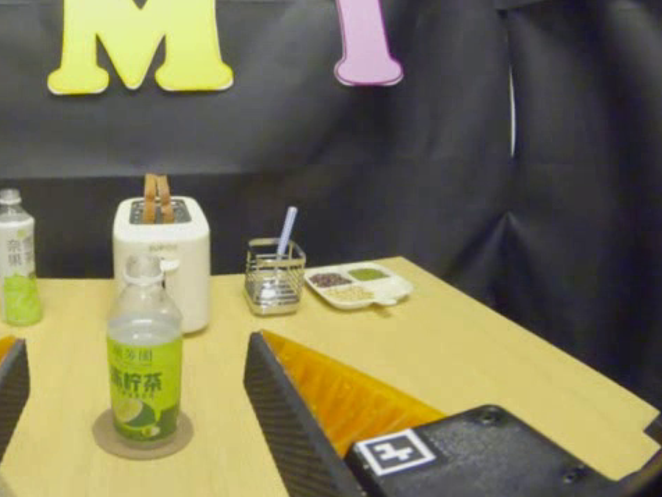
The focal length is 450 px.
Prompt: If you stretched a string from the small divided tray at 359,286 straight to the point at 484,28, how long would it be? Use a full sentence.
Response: The straight-line distance between the small divided tray at 359,286 and the point at 484,28 is 76.7 centimeters.

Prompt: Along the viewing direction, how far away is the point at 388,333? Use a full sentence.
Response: The distance from the camera to the point at 388,333 is 65.9 centimeters.

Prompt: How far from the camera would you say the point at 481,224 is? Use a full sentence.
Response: As far as I can tell, the point at 481,224 is 109.7 centimeters from the camera.

